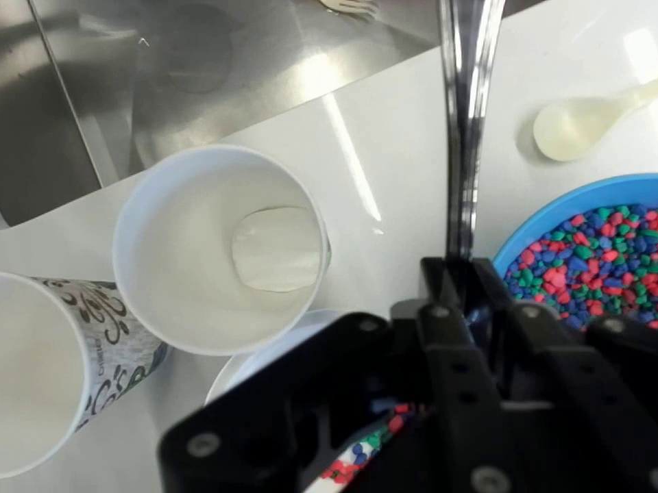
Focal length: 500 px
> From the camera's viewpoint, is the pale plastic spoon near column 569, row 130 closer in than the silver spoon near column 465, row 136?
No.
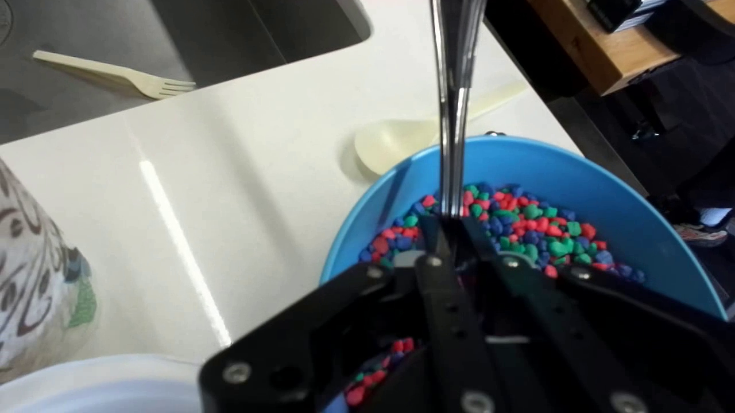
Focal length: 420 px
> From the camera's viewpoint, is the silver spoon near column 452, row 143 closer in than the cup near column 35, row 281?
No.
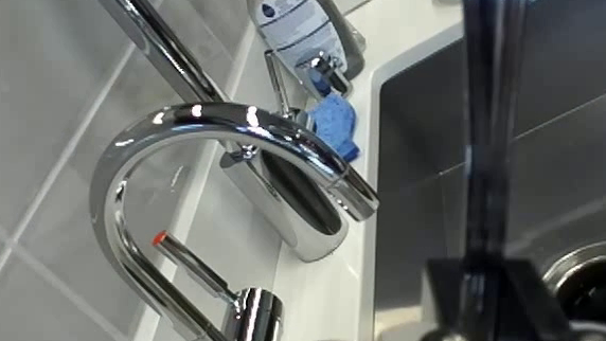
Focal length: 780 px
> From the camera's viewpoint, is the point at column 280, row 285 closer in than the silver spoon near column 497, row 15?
No.
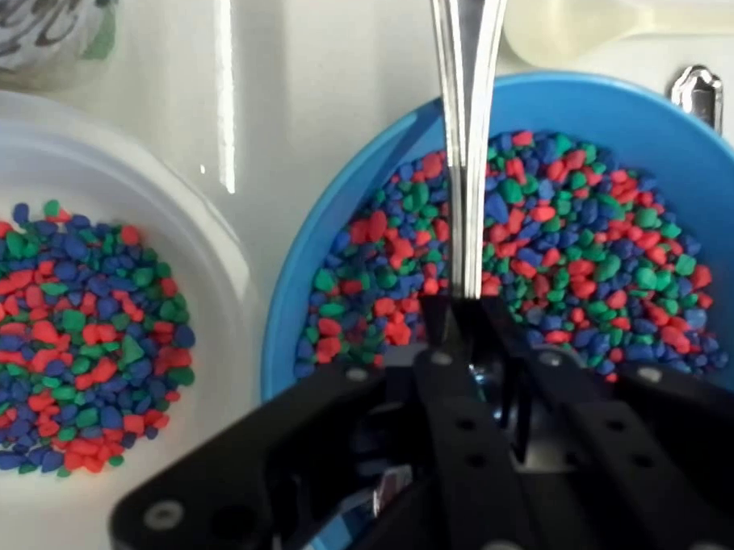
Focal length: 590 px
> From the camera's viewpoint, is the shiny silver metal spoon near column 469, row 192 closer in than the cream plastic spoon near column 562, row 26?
Yes.
